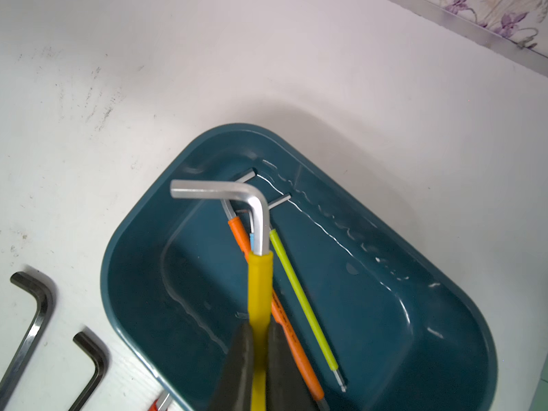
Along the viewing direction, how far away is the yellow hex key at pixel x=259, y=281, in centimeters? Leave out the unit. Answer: 8.4
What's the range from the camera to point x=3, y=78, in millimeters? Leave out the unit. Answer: 226
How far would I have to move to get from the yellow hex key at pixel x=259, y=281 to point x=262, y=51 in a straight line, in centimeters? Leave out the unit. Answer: 24.2
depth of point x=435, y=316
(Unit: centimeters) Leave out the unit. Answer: 18.8
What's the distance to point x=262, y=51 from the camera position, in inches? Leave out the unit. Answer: 9.7
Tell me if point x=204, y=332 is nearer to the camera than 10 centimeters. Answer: no
